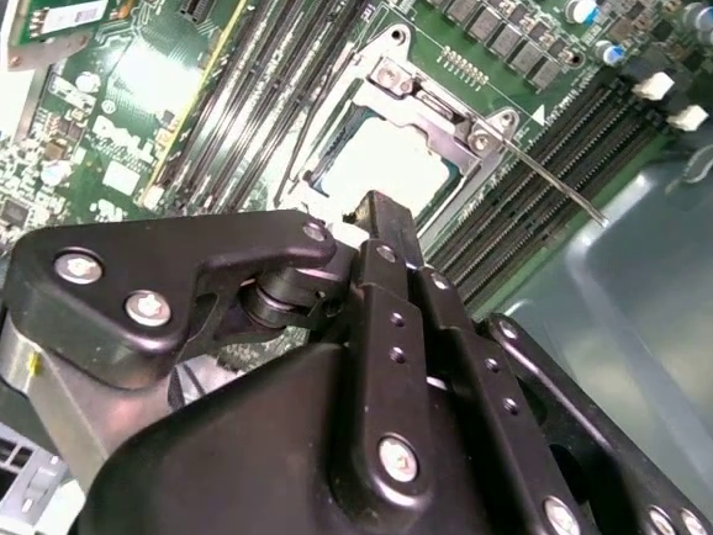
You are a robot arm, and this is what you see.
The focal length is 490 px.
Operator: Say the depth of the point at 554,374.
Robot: 11.7 cm from the camera.
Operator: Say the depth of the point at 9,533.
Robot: 22.5 cm from the camera.
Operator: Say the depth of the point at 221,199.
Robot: 21.6 cm from the camera.
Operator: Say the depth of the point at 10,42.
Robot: 11.9 cm from the camera.
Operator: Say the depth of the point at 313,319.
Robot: 11.9 cm from the camera.
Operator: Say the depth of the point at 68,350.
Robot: 6.9 cm from the camera.
